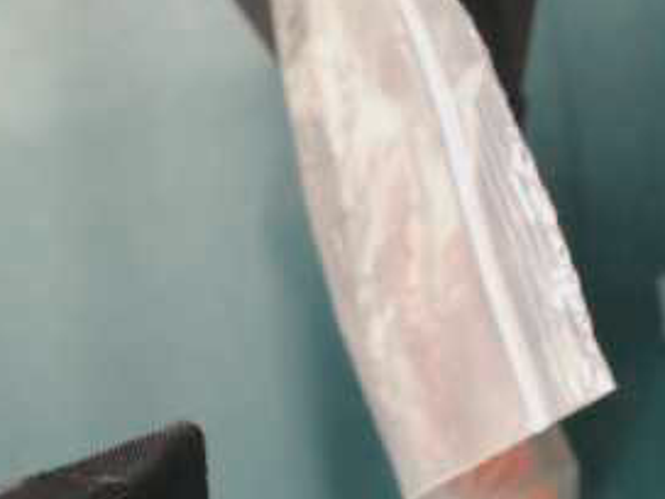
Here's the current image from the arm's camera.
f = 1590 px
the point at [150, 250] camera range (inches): 17.3
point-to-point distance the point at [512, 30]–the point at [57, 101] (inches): 6.7
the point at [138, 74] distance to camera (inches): 18.2
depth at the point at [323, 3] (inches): 9.7
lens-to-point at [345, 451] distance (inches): 16.0
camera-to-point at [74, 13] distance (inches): 18.7
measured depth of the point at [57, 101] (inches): 18.2
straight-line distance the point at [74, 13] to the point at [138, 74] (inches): 1.1
